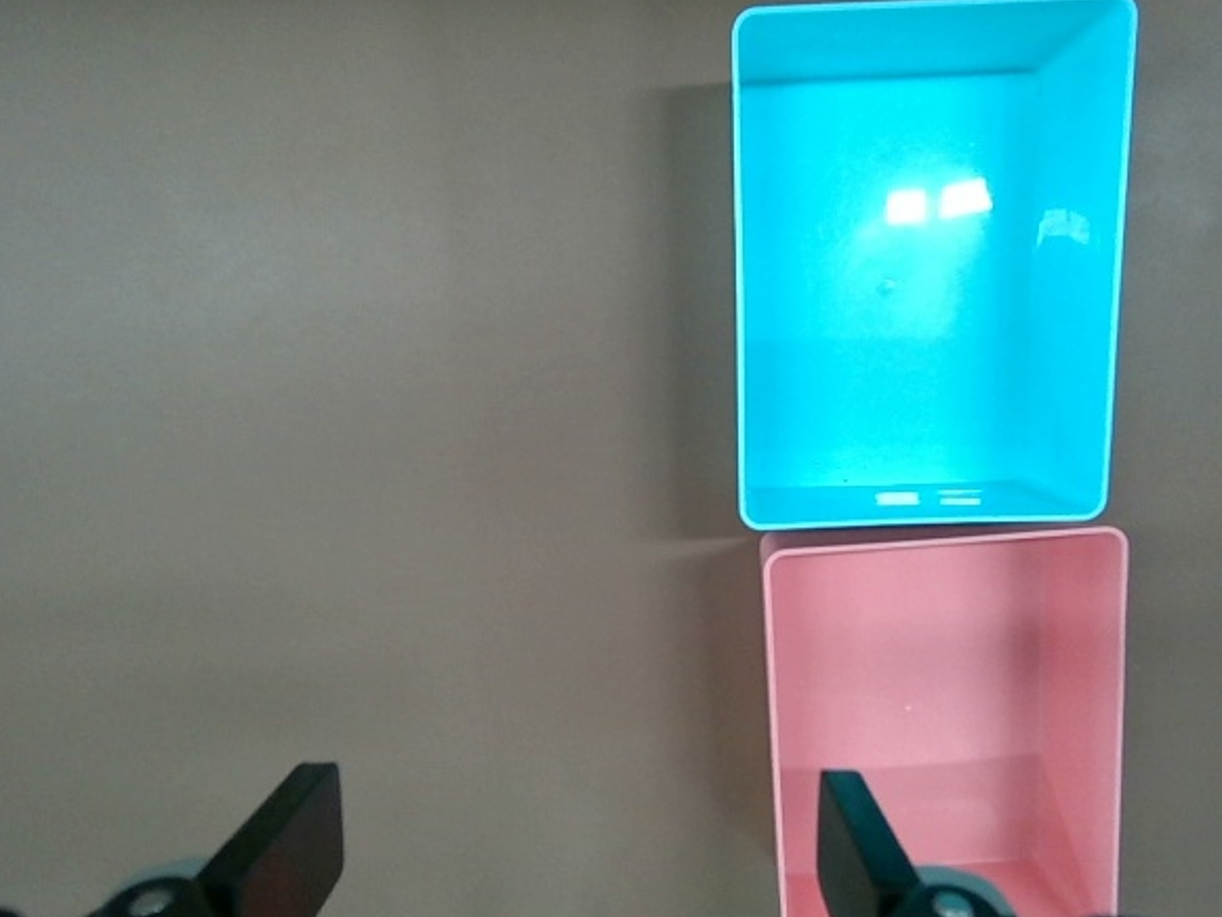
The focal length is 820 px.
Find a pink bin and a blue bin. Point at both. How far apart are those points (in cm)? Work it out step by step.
Pink bin: pixel (951, 667), depth: about 64.5 cm
Blue bin: pixel (932, 146), depth: about 58.7 cm
Difference across the image: about 39.2 cm
Depth difference = 64.5 - 58.7 = 5.8 cm
Distance = sqrt(difference across the image^2 + depth difference^2) = sqrt(39.2^2 + 5.8^2) = 39.6 cm
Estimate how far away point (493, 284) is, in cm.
60.9
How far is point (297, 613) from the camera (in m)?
0.65
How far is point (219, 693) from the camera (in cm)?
66.3
